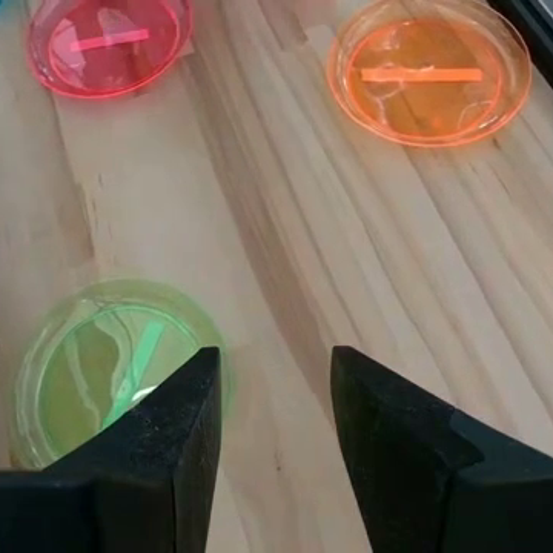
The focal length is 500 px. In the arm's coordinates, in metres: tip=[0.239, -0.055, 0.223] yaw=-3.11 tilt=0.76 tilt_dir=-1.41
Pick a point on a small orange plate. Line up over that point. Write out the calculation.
Small orange plate: pixel (430, 63)
Where the gripper would land: (295, 448)
Offset right in the picture ≈ 0.128 m
Offset up in the picture ≈ 0.306 m
Picture right, in the arm's axes = (cos(yaw), sin(yaw)) = (cos(-3.11), sin(-3.11)) = (-1.000, -0.032)
Picture up, in the arm's axes = (-sin(yaw), cos(yaw)) = (0.032, -1.000)
Move = offset right × picture right + offset up × picture up = 0.128 × (-1.000, -0.032) + 0.306 × (0.032, -1.000) = (-0.118, -0.310) m
New position = tip + move = (0.239, -0.055) + (-0.118, -0.310) = (0.121, -0.365) m
Distance to move = √((-0.118)² + (-0.310)²) = 0.332 m
Already lined up (within 0.02 m)? 0.332 ≥ 0.02, so no
